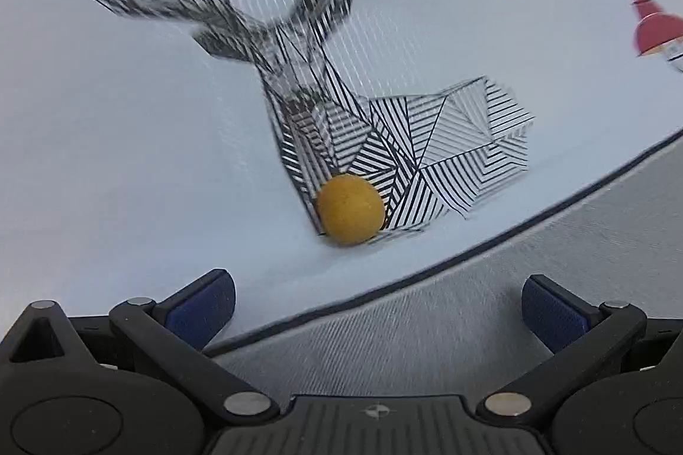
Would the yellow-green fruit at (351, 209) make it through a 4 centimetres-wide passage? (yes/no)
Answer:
yes
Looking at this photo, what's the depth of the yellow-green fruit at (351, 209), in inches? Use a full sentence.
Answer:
The z-distance from the camera to the yellow-green fruit at (351, 209) is 5.9 inches.
